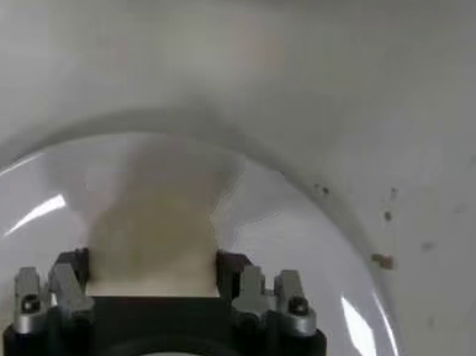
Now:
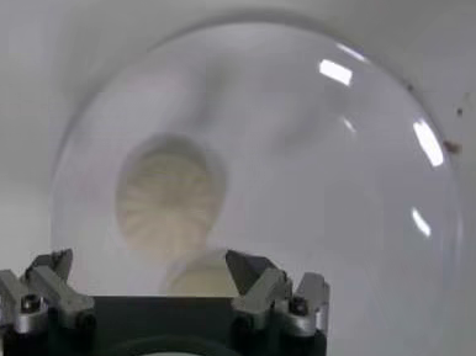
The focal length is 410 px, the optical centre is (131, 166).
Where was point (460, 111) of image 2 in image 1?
[388, 215]
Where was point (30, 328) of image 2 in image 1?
on the gripper
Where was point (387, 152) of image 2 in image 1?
[305, 277]
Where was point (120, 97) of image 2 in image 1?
out of view
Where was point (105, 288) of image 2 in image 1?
out of view
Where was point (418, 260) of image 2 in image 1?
out of view
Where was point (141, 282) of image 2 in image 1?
out of view
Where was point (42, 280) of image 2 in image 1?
on the gripper
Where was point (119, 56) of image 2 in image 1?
out of view
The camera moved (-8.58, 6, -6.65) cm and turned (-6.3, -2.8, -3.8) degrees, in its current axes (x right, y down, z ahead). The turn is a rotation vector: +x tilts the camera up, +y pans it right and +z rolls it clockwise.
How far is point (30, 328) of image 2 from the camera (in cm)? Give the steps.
Match in image 1: it moves with the camera, so can't triangulate
Depth ~ 14.5 cm
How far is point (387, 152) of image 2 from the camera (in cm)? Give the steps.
Match in image 1: (305, 277)
Lens distortion: small
With the camera's turn undone = (305, 277) rotated by (6.3, 2.8, 3.8) degrees = (318, 243)
Disparity in y = 243 - 152 = 91 px
Pixels from centre = 243 - 166 = 77 px
Depth = (focal length * move down - pixels from centre * move ahead) / disparity = (410 * 6 - 77 * (-6.65)) / 91 = (2460 - (-512.05)) / 91 = 2972.05 / 91 = 32.7 cm
